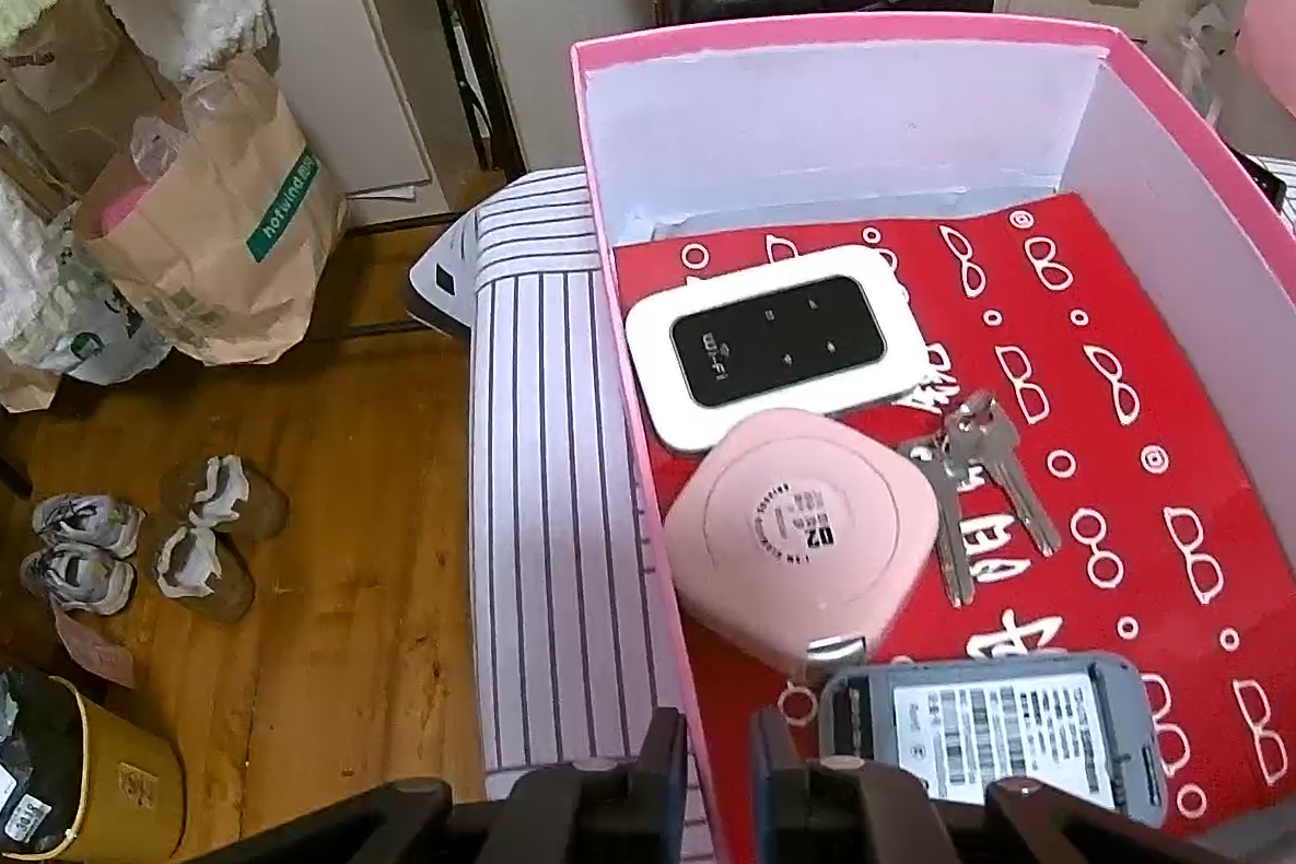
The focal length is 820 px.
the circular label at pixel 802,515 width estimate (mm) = 27
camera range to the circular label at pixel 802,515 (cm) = 23.7
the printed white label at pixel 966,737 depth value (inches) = 8.5
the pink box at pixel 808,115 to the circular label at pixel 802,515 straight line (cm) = 15.1
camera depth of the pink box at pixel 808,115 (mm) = 267
